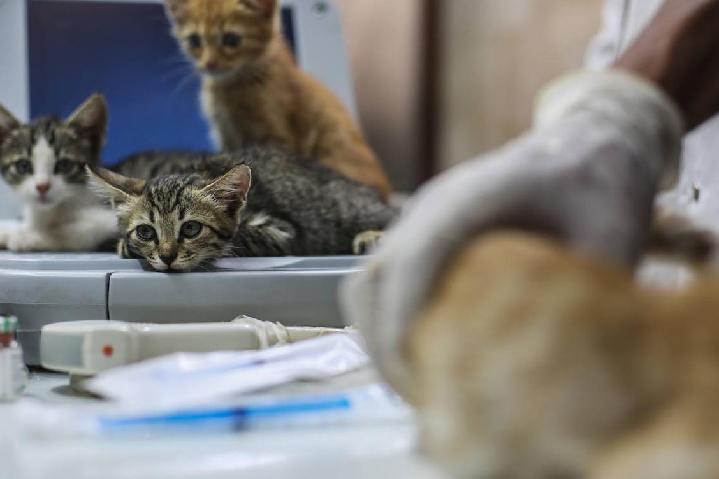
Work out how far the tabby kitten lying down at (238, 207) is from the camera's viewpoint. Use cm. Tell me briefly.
Close to 76.6 cm.

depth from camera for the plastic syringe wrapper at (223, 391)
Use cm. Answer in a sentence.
Its depth is about 49.7 cm.

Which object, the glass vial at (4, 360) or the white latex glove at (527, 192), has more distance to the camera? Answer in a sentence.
The glass vial is more distant.

